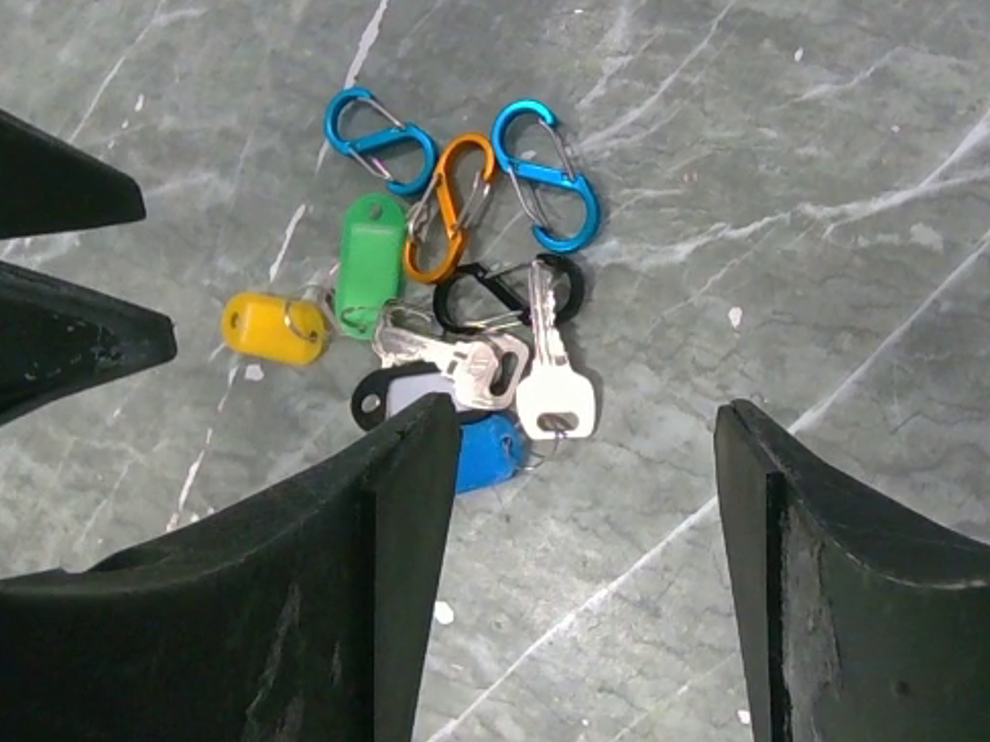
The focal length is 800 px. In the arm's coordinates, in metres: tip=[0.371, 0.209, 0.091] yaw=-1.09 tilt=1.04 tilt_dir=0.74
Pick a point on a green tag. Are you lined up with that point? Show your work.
Green tag: pixel (373, 238)
Spot straight below the gripper: (719, 401)
Offset right in the picture ≈ -0.117 m
Offset up in the picture ≈ 0.052 m
Picture right, in the arm's axes = (cos(yaw), sin(yaw)) = (cos(-1.09), sin(-1.09)) = (0.462, -0.887)
Picture up, in the arm's axes = (-sin(yaw), cos(yaw)) = (0.887, 0.462)
Move = offset right × picture right + offset up × picture up = -0.117 × (0.462, -0.887) + 0.052 × (0.887, 0.462) = (-0.008, 0.128) m
Target = tip + move = (0.371, 0.209) + (-0.008, 0.128) = (0.363, 0.337) m
Distance to move = √((-0.008)² + 0.128²) = 0.128 m
Lined up (within 0.02 m)? 0.128 ≥ 0.02, so no
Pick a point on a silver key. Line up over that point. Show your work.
Silver key: pixel (553, 399)
Spot straight below the gripper: (719, 401)
Offset right in the picture ≈ -0.050 m
Offset up in the picture ≈ 0.000 m
Picture right, in the arm's axes = (cos(yaw), sin(yaw)) = (cos(-1.09), sin(-1.09)) = (0.462, -0.887)
Picture up, in the arm's axes = (-sin(yaw), cos(yaw)) = (0.887, 0.462)
Move = offset right × picture right + offset up × picture up = -0.050 × (0.462, -0.887) + 0.000 × (0.887, 0.462) = (-0.023, 0.044) m
Target = tip + move = (0.371, 0.209) + (-0.023, 0.044) = (0.348, 0.253) m
Distance to move = √((-0.023)² + 0.044²) = 0.050 m
Lined up already (within 0.02 m)? 0.050 ≥ 0.02, so no
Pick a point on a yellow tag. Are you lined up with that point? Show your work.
Yellow tag: pixel (269, 328)
Spot straight below the gripper: (719, 401)
Offset right in the picture ≈ -0.162 m
Offset up in the picture ≈ 0.024 m
Picture right, in the arm's axes = (cos(yaw), sin(yaw)) = (cos(-1.09), sin(-1.09)) = (0.462, -0.887)
Picture up, in the arm's axes = (-sin(yaw), cos(yaw)) = (0.887, 0.462)
Move = offset right × picture right + offset up × picture up = -0.162 × (0.462, -0.887) + 0.024 × (0.887, 0.462) = (-0.054, 0.155) m
Target = tip + move = (0.371, 0.209) + (-0.054, 0.155) = (0.317, 0.364) m
Distance to move = √((-0.054)² + 0.155²) = 0.164 m
Lined up (within 0.02 m)? 0.164 ≥ 0.02, so no
